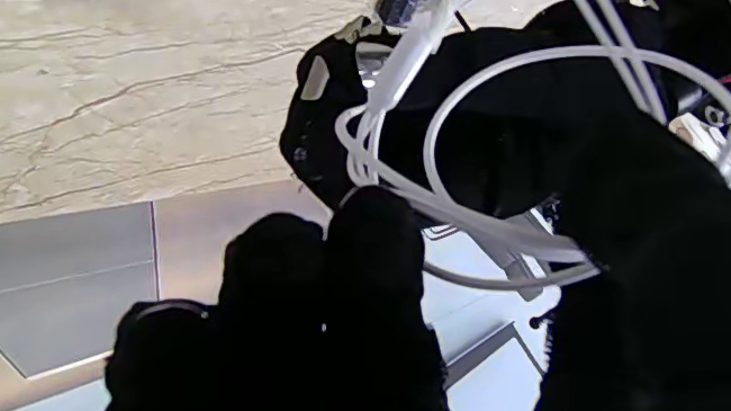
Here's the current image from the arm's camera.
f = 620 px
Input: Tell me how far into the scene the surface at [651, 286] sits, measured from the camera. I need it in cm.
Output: Approximately 7 cm
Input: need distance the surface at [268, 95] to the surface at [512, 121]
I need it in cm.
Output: Approximately 33 cm
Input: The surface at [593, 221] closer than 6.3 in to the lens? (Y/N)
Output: Y
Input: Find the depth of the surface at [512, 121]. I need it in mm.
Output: Approximately 195 mm
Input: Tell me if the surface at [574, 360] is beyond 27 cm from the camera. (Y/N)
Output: N
